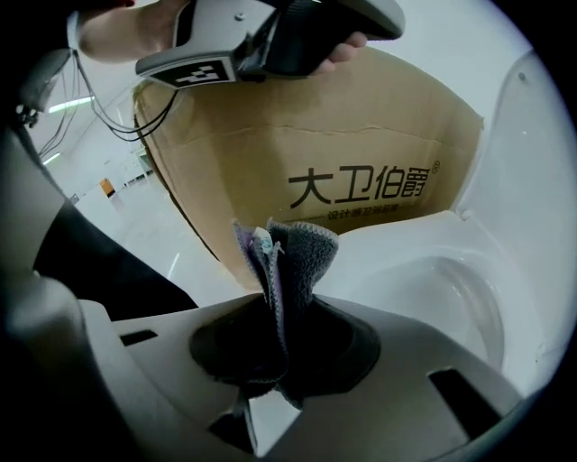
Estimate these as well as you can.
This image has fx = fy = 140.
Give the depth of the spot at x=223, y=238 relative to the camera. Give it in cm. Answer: 30
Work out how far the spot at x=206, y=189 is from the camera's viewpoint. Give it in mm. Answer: 221
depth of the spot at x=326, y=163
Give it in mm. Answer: 218
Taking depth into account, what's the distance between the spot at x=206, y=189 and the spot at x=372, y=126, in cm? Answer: 31
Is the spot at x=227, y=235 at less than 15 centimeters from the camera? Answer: Nope
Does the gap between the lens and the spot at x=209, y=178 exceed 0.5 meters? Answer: Nope
